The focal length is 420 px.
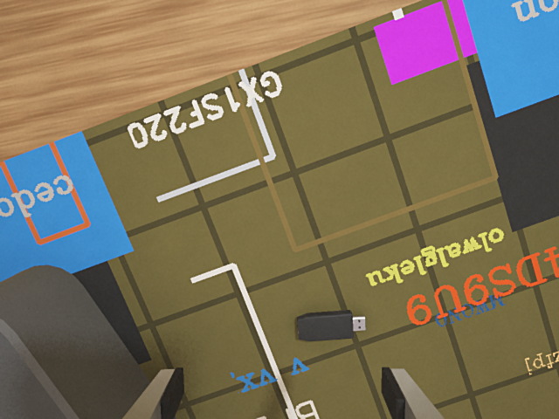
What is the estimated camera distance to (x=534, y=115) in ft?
0.711

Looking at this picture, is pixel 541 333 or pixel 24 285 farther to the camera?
pixel 541 333

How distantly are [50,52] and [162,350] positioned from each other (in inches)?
6.51

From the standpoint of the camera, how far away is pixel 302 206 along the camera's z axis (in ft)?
0.732

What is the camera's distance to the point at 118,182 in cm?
22.0

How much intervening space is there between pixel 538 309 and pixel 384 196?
4.22 inches

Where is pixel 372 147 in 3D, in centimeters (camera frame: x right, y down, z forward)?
(4.8, -3.2, 21.9)

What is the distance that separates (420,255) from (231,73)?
137mm

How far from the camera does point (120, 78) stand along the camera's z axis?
0.698 feet

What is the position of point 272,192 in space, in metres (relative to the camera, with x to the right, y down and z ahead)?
(-0.004, -0.009, 0.222)

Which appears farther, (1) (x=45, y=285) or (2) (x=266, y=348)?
(2) (x=266, y=348)

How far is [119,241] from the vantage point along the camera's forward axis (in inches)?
8.87

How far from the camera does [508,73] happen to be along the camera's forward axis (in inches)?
8.40

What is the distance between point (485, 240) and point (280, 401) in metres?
0.143

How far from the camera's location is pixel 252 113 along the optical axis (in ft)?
0.707

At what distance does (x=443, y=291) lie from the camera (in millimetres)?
231

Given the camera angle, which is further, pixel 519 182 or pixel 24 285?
pixel 519 182
